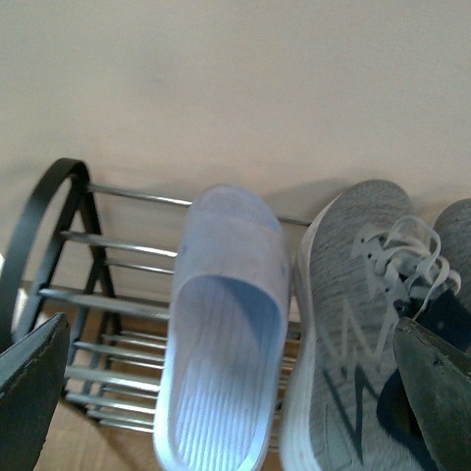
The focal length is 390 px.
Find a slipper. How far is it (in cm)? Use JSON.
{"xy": [225, 324], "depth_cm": 31.3}
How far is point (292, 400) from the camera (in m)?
0.276
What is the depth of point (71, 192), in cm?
36.8
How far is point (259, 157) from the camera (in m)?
0.374
